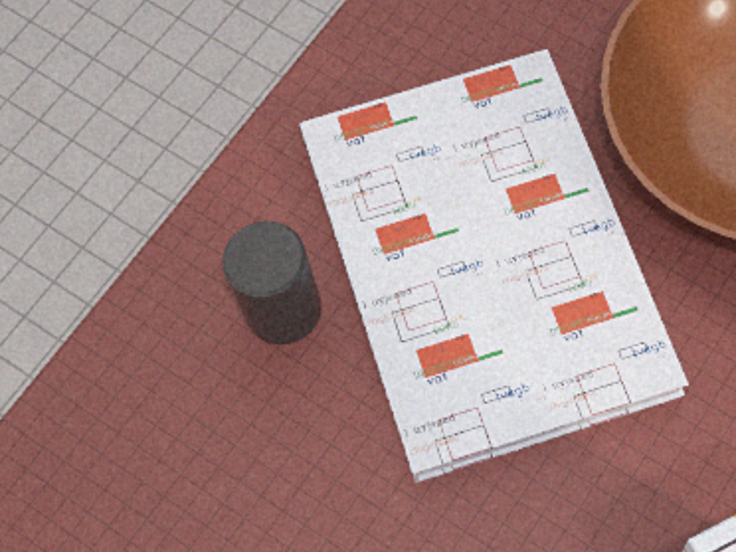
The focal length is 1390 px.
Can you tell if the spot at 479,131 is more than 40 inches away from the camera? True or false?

False

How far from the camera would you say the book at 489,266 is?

Roughly 23.0 inches

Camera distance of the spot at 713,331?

Roughly 22.7 inches

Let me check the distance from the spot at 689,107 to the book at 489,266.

Roughly 4.8 inches

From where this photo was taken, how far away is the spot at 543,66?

Roughly 24.5 inches

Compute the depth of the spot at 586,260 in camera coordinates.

Roughly 22.9 inches

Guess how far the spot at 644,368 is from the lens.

Roughly 22.0 inches

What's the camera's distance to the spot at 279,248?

Roughly 21.8 inches

